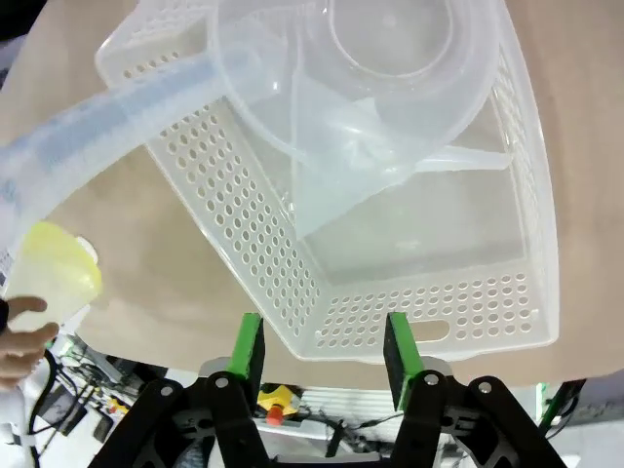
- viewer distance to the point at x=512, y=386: 34.3 cm
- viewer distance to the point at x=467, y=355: 22.2 cm
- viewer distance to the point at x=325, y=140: 24.7 cm
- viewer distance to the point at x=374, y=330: 27.7 cm
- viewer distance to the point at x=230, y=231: 24.7 cm
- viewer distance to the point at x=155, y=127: 14.3 cm
